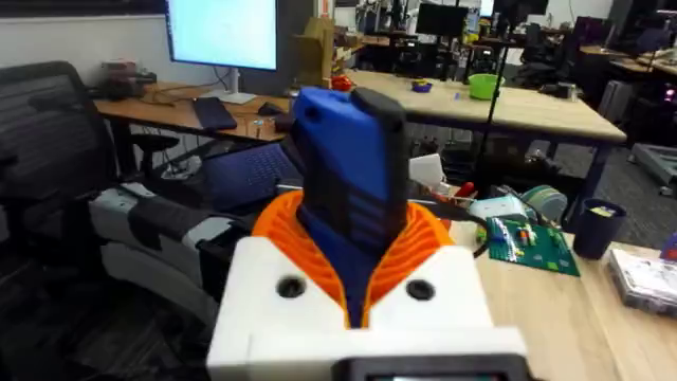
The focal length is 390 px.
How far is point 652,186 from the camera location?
3199 millimetres

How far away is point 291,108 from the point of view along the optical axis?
187.9 cm

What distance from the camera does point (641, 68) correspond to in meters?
4.264

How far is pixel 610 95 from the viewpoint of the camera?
4380 mm

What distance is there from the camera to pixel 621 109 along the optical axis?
4314 mm

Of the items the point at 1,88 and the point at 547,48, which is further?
the point at 547,48

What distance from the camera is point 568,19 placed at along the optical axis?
612.8cm

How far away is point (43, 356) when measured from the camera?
1476mm

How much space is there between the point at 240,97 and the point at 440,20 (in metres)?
3.504

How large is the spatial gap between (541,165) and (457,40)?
10.313 ft

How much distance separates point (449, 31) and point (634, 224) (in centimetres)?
304.8

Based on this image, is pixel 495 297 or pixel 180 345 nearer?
pixel 495 297

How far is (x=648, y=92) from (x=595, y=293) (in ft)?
15.081

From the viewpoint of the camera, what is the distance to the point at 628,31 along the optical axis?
17.634 feet

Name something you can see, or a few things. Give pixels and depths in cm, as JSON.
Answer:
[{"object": "lit monitor", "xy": [221, 34], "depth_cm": 184.2}]

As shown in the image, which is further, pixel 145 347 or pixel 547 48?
pixel 547 48

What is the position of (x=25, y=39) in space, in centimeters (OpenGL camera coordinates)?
(-147.8, 67.8, -180.0)

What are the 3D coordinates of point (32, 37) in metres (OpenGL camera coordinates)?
(-1.467, 0.697, -1.824)
